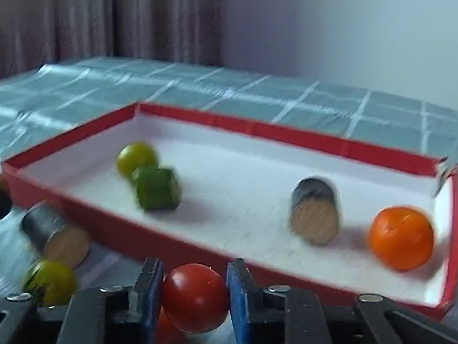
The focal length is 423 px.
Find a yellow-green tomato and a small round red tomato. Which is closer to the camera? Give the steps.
Yellow-green tomato: pixel (50, 281), depth ≈ 19.7 cm
Small round red tomato: pixel (195, 298), depth ≈ 12.4 cm
Compare the depths: 12.4 < 19.7
Closer: small round red tomato
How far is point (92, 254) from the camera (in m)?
0.27
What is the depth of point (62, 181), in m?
0.35
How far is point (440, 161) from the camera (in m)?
0.31
